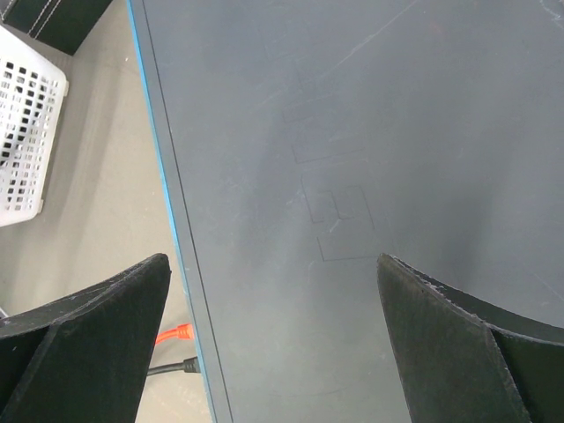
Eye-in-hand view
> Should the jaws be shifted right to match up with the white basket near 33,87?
No.
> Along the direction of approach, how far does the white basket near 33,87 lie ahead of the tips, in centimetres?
28.0 centimetres in the pointing direction.
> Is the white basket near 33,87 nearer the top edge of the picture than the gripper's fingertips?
Yes.
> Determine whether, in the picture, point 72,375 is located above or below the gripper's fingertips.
Point 72,375 appears below the gripper's fingertips in the picture.
